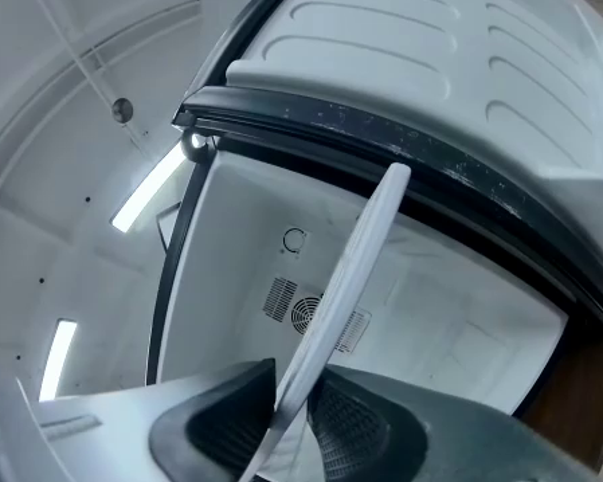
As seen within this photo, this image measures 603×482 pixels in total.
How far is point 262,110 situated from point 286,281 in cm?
30.9

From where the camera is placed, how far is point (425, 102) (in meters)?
0.098

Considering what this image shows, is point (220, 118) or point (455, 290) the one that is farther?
point (455, 290)

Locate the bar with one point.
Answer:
[352,270]

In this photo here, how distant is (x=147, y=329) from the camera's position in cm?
287.3

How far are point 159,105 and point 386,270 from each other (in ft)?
9.379

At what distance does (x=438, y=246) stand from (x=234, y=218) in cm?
22.1

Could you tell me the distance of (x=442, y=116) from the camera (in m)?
0.096

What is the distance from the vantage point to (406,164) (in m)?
0.106

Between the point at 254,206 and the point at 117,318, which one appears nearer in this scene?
the point at 254,206

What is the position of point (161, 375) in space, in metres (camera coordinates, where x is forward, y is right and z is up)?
(0.203, -0.190, -0.179)

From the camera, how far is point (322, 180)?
0.166 m

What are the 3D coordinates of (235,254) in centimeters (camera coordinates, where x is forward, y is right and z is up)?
(28.5, -9.6, -1.9)

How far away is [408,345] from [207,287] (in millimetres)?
364

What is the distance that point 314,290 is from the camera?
37.1 centimetres

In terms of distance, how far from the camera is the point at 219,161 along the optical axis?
0.188 meters

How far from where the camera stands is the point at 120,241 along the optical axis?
2060 millimetres

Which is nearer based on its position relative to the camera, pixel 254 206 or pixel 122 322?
pixel 254 206
